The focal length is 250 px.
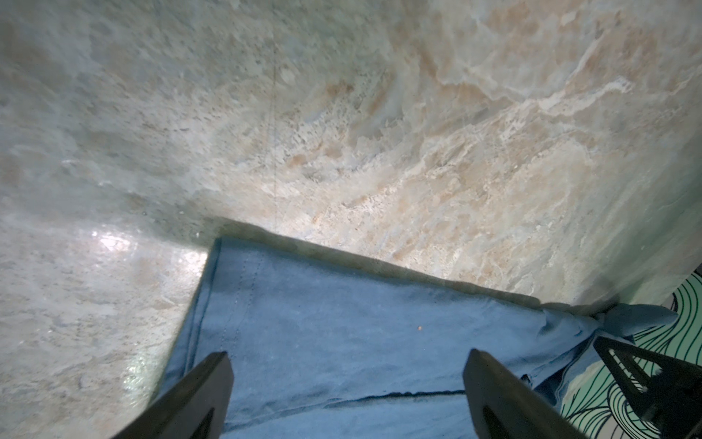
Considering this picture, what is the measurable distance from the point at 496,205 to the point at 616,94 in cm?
11.1

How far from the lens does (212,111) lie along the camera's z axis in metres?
0.094

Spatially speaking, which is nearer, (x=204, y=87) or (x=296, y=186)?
(x=204, y=87)

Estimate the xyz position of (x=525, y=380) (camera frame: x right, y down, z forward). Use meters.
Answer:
(0.255, 0.211, 0.349)

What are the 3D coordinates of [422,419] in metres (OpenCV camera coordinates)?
(0.086, 0.211, 0.281)

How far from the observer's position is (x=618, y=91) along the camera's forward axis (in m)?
0.172

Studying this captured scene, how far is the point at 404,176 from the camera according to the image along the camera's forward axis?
0.138 metres

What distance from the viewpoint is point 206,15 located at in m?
0.082

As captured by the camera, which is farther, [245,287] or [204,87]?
[245,287]

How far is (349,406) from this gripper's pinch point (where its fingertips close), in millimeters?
154

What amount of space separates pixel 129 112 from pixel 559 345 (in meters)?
0.469

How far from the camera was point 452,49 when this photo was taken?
0.117 metres

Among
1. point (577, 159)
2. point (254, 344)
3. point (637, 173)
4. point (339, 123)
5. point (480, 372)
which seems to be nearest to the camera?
point (480, 372)

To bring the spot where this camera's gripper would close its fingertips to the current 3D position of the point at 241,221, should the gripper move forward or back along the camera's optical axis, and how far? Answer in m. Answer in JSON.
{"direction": "forward", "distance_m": 0.020}

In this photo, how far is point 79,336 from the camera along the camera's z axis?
0.364 ft

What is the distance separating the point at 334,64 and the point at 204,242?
0.306ft

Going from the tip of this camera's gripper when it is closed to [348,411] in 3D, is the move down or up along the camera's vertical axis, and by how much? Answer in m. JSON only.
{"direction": "down", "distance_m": 0.105}

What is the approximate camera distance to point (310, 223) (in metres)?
0.129

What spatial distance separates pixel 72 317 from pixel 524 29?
24.9 cm

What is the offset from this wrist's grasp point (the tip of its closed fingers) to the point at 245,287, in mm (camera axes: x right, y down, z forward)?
(-51, -20, 28)

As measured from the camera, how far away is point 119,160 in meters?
0.090

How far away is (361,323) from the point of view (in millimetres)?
168

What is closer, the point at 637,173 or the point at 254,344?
the point at 254,344

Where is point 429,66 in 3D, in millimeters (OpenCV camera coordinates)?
(39, -69, 116)

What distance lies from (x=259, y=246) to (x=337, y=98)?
0.242ft

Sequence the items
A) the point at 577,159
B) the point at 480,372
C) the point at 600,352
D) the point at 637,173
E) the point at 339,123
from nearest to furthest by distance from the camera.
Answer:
the point at 480,372, the point at 339,123, the point at 577,159, the point at 637,173, the point at 600,352

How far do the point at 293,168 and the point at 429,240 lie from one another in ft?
0.340
